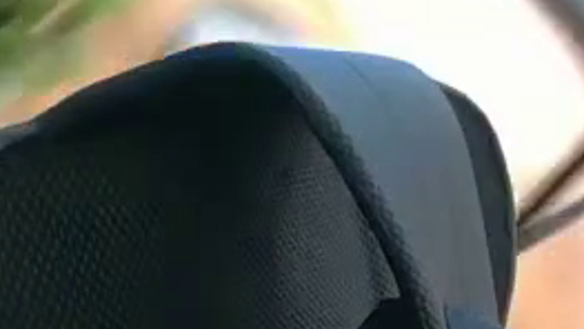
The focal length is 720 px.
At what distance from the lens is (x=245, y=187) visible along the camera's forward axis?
138mm

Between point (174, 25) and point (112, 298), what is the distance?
35.7 cm

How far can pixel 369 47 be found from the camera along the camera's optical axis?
19.57 inches

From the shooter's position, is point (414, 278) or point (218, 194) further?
point (218, 194)

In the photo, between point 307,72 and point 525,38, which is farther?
point 525,38

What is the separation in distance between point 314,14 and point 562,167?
200 mm

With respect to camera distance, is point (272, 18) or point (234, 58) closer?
point (234, 58)

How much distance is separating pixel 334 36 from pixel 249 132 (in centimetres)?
36.9

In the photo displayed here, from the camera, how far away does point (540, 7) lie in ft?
1.89

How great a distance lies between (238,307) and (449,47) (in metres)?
0.42

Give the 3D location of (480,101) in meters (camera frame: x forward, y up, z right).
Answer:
(0.496, 0.044, 0.132)

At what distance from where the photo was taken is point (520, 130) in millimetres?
488

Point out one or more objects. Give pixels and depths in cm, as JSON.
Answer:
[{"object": "black slide", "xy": [89, 256], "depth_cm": 12.4}]

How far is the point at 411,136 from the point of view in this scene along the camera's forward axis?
0.388ft

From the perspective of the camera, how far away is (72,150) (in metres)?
0.12

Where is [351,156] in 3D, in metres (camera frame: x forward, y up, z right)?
(0.091, 0.001, 0.008)

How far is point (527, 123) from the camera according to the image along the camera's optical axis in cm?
49.5

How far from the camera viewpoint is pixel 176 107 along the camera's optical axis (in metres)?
0.13
